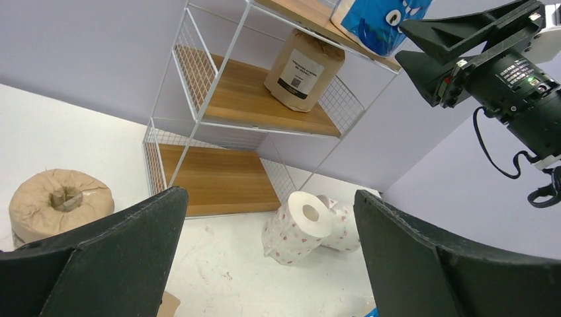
Could a small leftward step, from the camera's view, help line the gripper up with the upright tan roll located at 59,201?
1: yes
2: no
-> 1
Sweeping your eyes across the image from left to right, which do you reach first, the upright tan roll located at 59,201 or the labelled tan roll located at 304,69?
1: the upright tan roll
2: the labelled tan roll
-> 1
